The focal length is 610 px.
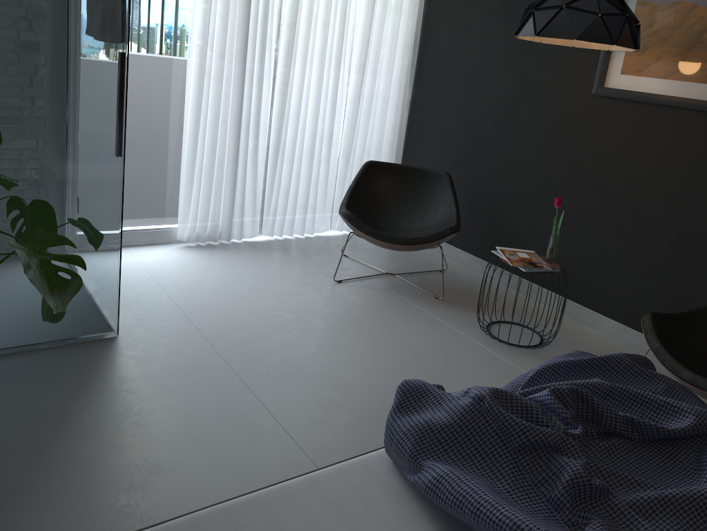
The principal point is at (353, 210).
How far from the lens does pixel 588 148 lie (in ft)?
11.8

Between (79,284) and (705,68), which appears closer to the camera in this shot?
(79,284)

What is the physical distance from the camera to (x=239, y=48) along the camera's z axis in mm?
3956

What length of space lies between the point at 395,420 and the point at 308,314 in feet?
6.14

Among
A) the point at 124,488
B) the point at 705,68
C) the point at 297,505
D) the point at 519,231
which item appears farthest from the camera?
the point at 519,231

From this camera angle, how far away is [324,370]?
108 inches

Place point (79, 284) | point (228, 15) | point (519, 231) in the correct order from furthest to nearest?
point (519, 231), point (228, 15), point (79, 284)

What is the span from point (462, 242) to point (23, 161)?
299 cm

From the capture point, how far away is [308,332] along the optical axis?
10.1 feet

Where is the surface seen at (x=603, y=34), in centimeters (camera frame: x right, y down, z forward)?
(111, -79, 271)

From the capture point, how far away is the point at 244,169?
4194 mm

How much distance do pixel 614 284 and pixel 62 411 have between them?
288 cm

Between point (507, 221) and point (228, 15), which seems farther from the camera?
point (507, 221)

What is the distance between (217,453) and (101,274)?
3.37ft

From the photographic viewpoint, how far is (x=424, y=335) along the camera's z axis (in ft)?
10.6

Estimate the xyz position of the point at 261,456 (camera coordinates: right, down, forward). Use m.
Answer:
(-0.32, 0.85, 2.12)

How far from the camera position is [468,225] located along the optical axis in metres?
4.42

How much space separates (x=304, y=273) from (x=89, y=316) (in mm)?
1466

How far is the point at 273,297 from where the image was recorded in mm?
3459

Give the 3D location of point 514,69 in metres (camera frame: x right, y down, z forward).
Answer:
(1.06, -0.93, 4.03)

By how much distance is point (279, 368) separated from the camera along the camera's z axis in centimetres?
271

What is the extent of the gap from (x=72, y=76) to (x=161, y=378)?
1266 millimetres

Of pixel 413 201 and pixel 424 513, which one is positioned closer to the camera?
pixel 424 513
